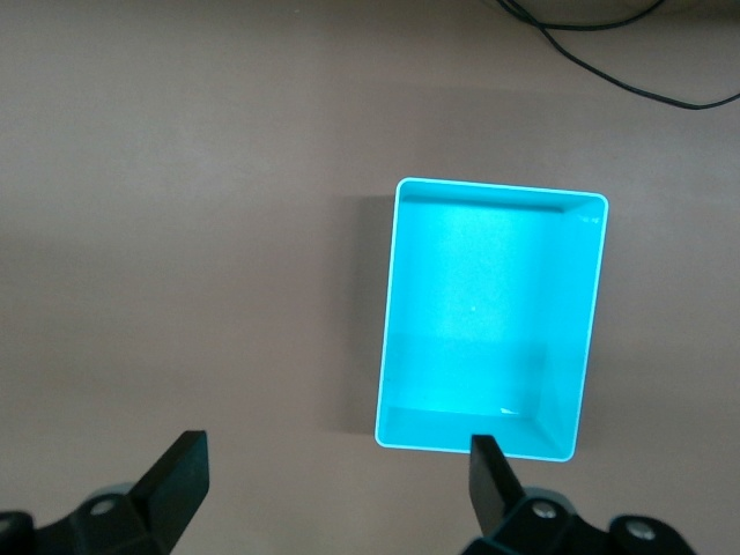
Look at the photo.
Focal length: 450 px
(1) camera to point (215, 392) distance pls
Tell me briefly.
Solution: Roughly 64.1 cm from the viewpoint.
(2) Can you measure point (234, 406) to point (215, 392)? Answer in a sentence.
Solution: I get 3.3 cm.
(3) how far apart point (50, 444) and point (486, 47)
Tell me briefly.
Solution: Looks like 83.7 cm.
